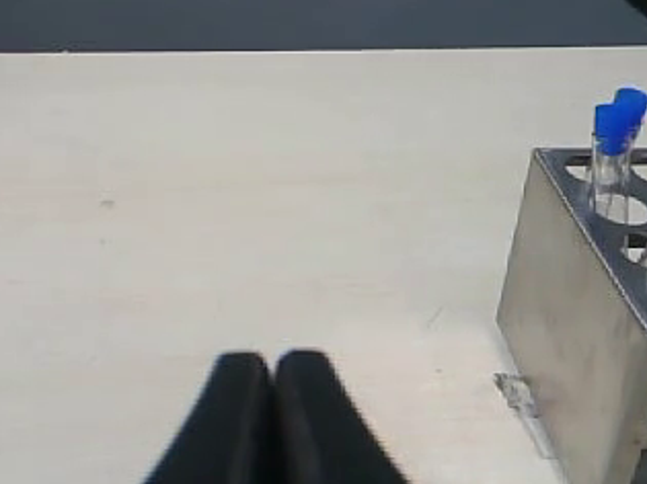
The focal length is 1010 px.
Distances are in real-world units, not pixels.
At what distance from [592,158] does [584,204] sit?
2.4 cm

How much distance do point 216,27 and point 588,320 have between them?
708 millimetres

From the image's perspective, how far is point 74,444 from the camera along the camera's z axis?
0.389 m

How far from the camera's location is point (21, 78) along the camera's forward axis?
654 mm

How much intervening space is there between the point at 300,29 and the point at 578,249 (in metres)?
0.684

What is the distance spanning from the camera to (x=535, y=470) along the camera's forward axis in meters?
0.406

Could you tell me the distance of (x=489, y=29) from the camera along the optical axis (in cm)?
106.9

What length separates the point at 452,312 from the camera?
0.485m

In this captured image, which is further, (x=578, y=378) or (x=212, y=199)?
(x=212, y=199)

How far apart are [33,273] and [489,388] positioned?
21.6 centimetres

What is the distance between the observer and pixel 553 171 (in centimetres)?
42.2

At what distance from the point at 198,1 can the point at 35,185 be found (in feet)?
1.618

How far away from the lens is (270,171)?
58.2cm

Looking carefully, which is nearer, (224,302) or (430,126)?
(224,302)

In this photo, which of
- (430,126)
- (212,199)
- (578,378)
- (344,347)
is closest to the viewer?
(578,378)

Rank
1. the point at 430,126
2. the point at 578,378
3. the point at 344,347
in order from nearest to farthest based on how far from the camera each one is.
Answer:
the point at 578,378 < the point at 344,347 < the point at 430,126

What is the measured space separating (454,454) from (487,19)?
73.6cm

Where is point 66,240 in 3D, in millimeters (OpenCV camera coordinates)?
(-129, 0, 504)

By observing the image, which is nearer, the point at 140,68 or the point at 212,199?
the point at 212,199

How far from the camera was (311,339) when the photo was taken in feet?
1.500

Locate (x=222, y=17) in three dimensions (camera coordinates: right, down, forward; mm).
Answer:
(-102, -228, 1005)

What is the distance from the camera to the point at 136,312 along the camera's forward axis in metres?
0.460

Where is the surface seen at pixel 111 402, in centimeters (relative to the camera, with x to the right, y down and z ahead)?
(-8.5, 6.5, 40.9)
